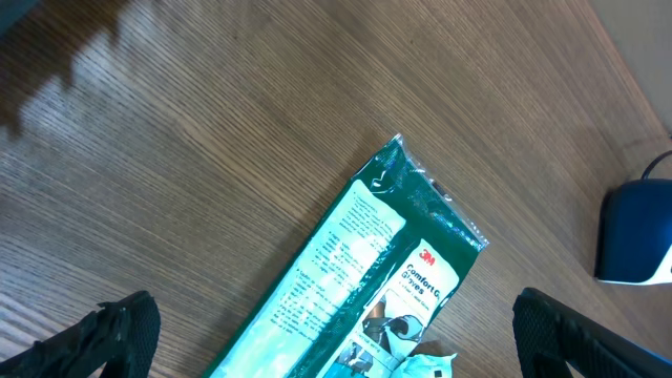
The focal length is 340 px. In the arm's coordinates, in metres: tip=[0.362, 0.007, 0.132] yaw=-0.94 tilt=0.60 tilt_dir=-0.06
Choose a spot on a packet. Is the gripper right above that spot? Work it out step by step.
Packet: pixel (355, 298)
Where the gripper would land: (247, 238)
Gap right in the picture ~ 0.076 m
Gap up in the picture ~ -0.045 m
Picture right, in the arm's axes = (cos(yaw), sin(yaw)) = (cos(-0.94), sin(-0.94)) = (0.590, -0.808)
Picture up, in the arm's axes = (-sin(yaw), cos(yaw)) = (0.808, 0.590)
Move = gap right * picture right + gap up * picture up = 0.076 * (0.590, -0.808) + (-0.045) * (0.808, 0.590) = (0.008, -0.088) m
New position = tip + move = (0.362, 0.007) + (0.008, -0.088) = (0.370, -0.081) m
Distance to move = sqrt(0.008**2 + (-0.088)**2) = 0.088 m
Lined up (within 0.02 m)? 0.088 >= 0.02, so no
